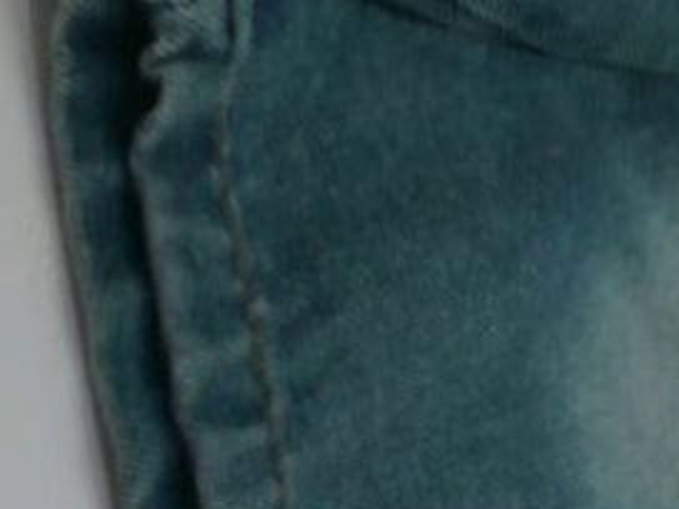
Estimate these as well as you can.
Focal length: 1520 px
Q: Camera-to-point column 420, row 303 range? Measure in cm. No need to be exact.
A: roughly 22 centimetres
Q: Determine whether point column 193, row 363 is positioned farther from the camera than point column 672, row 293.
A: no
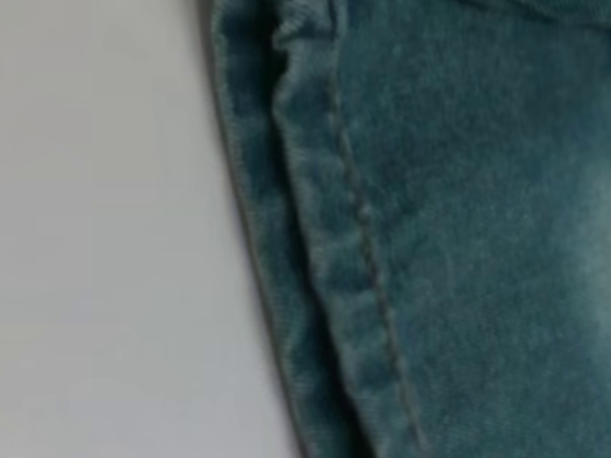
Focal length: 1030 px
Q: Camera-to-point column 286, row 159 range? Measure in cm. No need to be exact.
A: roughly 18 centimetres
Q: Determine whether point column 70, row 200 is positioned farther from the camera than point column 331, row 324.
A: no
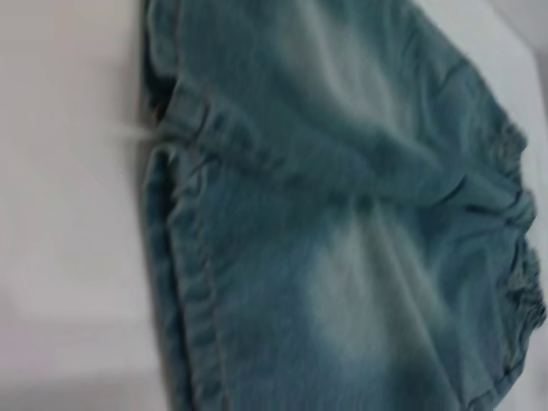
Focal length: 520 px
Q: Camera-to-point column 166, row 372 range? Measure in cm. No need to be exact.
A: roughly 20 centimetres
Q: Determine whether point column 281, row 223 is positioned farther from the camera than point column 377, row 143.
A: no
